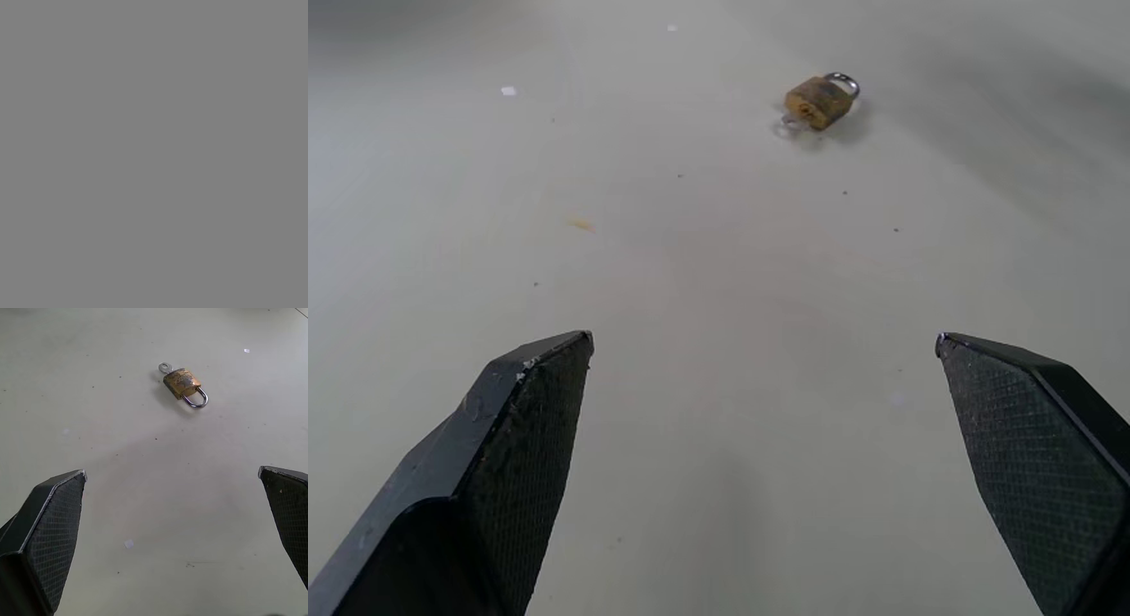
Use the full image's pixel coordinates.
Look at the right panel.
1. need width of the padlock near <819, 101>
0.024m
